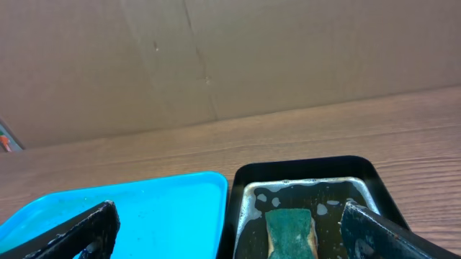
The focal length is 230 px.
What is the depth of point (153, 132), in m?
0.698
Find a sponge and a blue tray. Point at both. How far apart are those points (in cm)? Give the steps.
Sponge: pixel (290, 221), depth ~ 26.5 cm
Blue tray: pixel (170, 207), depth ~ 37.6 cm
Gap in the image plane ~ 16.6 cm
Depth gap = 37.6 - 26.5 = 11.1 cm
Total distance = sqrt(gap in the image plane**2 + depth gap**2) = sqrt(16.6**2 + 11.1**2) = 20.0 cm
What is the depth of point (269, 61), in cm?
56.0
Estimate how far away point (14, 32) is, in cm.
61.7
